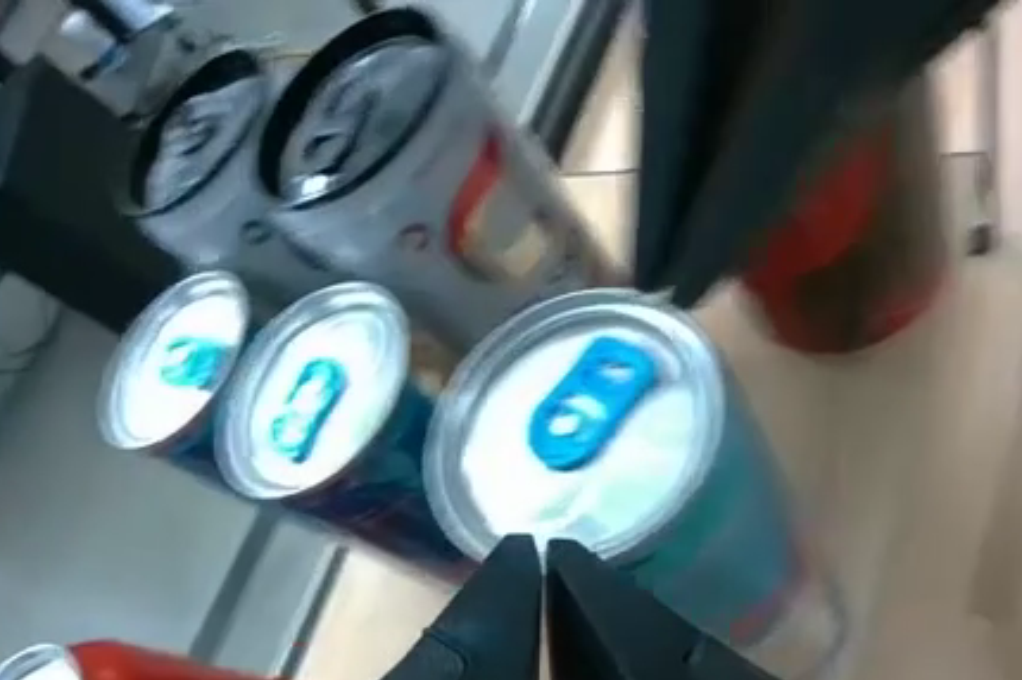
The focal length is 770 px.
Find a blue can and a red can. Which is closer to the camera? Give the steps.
Blue can: at (597, 448), depth ≈ 12.3 cm
Red can: at (847, 272), depth ≈ 20.5 cm
Depths: 12.3 < 20.5
Closer to the camera: blue can
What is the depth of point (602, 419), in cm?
12.4
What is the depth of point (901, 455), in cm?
22.5
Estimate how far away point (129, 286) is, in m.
2.157
